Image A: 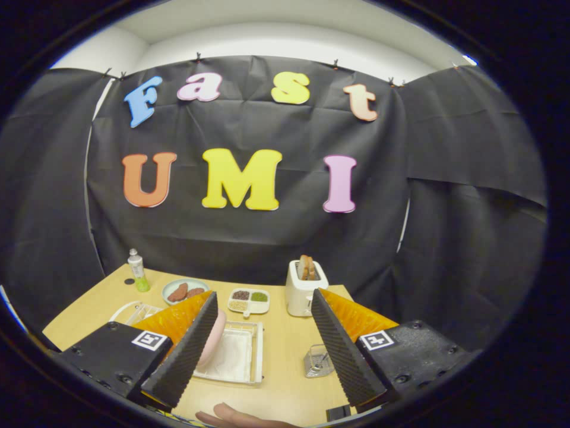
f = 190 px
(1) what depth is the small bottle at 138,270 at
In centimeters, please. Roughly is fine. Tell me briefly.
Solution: I'd estimate 52 centimeters.
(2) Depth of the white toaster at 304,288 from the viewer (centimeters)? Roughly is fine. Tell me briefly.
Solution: Approximately 56 centimeters.
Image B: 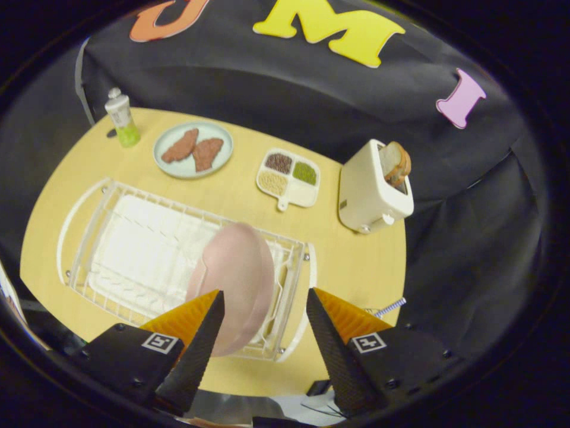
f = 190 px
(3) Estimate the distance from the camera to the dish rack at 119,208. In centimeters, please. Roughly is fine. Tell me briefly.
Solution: About 30 centimeters.
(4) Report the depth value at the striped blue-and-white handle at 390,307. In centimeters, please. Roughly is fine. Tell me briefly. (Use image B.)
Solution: Depth: 27 centimeters.
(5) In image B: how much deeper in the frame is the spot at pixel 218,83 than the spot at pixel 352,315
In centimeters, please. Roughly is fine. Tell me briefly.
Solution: Depth difference is 31 centimeters.
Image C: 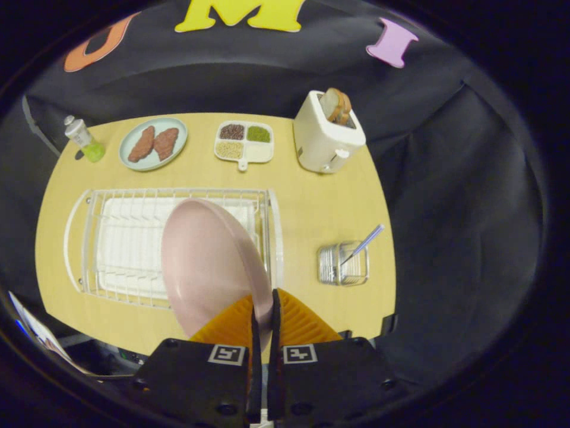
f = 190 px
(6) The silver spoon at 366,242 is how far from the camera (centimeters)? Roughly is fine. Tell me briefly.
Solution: It's roughly 34 centimeters from the lens.
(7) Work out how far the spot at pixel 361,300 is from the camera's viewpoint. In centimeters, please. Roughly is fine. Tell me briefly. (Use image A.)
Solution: Approximately 96 centimeters.
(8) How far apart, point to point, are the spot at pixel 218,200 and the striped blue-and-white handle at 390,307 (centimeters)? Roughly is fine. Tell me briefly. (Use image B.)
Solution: Somewhere around 43 centimeters.
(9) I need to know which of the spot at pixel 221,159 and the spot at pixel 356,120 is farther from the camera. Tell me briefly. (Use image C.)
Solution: The spot at pixel 221,159 is further away.
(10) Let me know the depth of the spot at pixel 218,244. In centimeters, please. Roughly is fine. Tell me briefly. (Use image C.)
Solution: About 18 centimeters from the camera.
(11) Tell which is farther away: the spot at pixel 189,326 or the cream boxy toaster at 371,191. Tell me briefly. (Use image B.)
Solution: My answer is the cream boxy toaster at 371,191.
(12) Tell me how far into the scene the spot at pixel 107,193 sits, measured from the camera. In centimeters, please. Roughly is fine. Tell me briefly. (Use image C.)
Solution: Around 33 centimeters.
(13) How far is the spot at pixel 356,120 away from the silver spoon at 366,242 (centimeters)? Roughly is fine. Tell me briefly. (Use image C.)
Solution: Straight line: 33 centimeters.
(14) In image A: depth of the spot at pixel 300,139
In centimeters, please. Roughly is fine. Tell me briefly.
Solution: Estimated at 81 centimeters.
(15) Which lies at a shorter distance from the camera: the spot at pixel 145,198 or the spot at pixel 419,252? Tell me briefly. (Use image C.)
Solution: The spot at pixel 145,198 is closer.
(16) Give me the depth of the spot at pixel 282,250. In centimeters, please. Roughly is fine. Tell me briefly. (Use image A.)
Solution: Looks like 86 centimeters.
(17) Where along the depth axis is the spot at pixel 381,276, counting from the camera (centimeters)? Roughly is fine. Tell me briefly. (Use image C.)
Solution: Maybe 47 centimeters.
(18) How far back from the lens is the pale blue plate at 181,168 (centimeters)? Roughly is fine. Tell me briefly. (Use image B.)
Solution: 39 centimeters, roughly.
